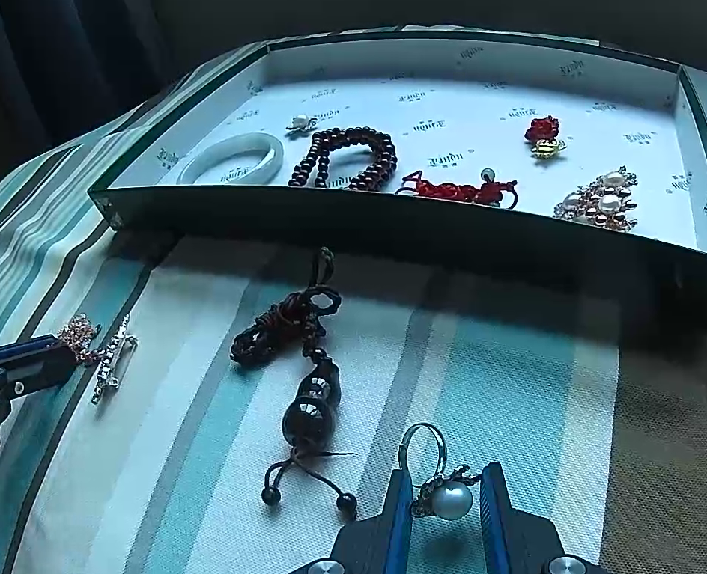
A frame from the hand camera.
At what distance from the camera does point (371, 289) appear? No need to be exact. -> Approximately 182 mm
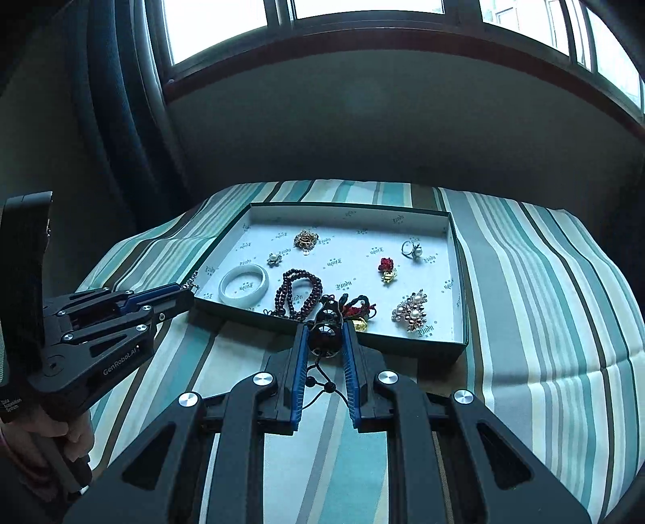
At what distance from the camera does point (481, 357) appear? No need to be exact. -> Approximately 196 mm
